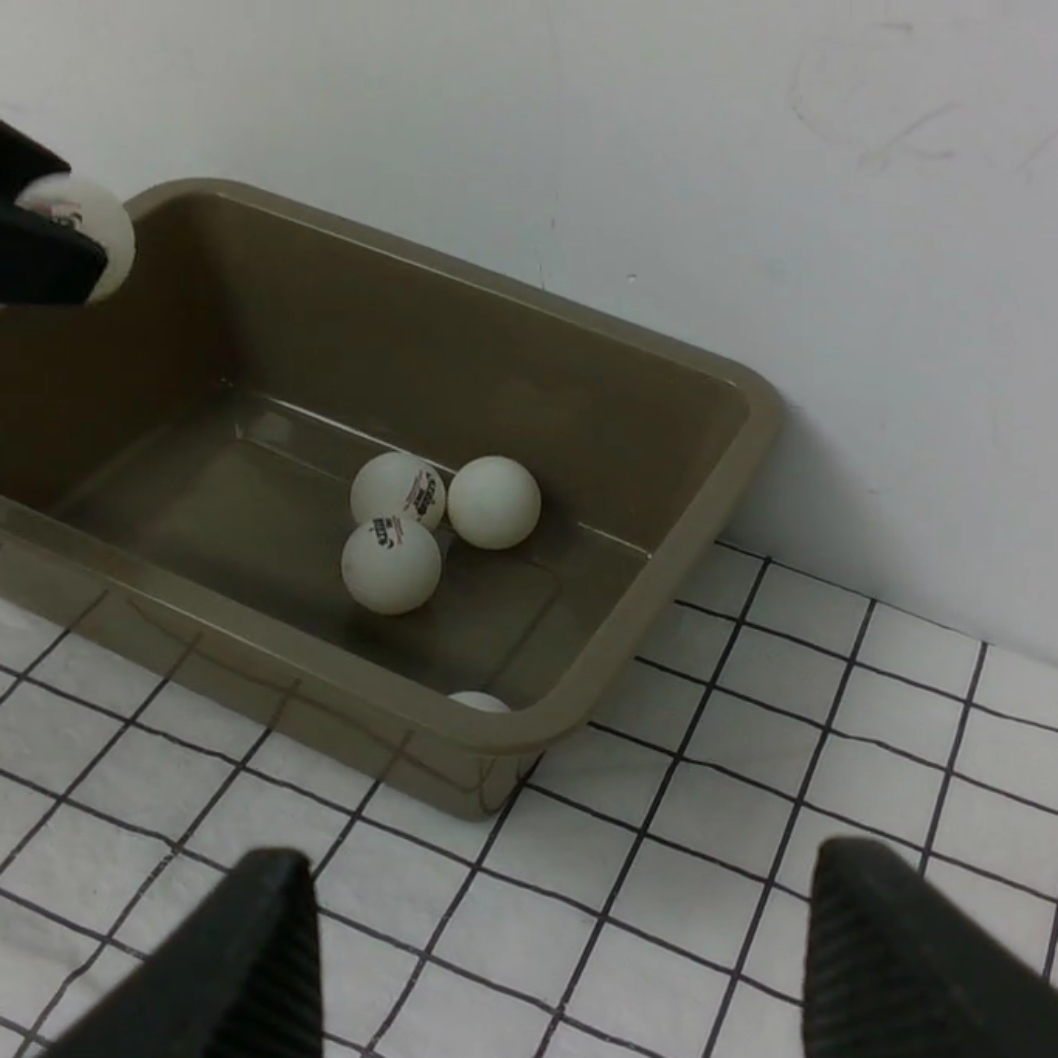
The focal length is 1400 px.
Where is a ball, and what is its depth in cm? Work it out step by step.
Location: (391, 560)
Opposite edges: (342, 566), (441, 566)
Size in the image = 441 - 342 = 99 px
True size ≈ 3.9 cm
Distance = focal length · true size / size in the image = 1400 · 3.9 / 99 = 55.2 cm
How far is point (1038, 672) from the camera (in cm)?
57.7
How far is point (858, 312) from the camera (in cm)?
52.1
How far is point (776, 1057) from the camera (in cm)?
44.7
